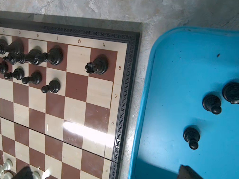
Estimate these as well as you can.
Q1. In which direction and by how much should the end effector translate sideways to align with the board seen at (43, 116)?
A: right by 8.5 centimetres B: left by 8.5 centimetres
A1. B

Q2. How far should the hand move laterally to line up with the knight seen at (237, 92)?
A: left by 11.4 centimetres B: right by 11.4 centimetres
A2. B

Q3. Please estimate how far the board seen at (43, 116) lies ahead of the gripper tips along its pointing axis.
A: 12.3 centimetres B: 24.7 centimetres
A3. A

Q4. Along the gripper's pointing direction, how far is the fingertip plane from the knight seen at (237, 92)?
A: 5.6 centimetres B: 1.4 centimetres C: 0.7 centimetres D: 2.8 centimetres
A4. A

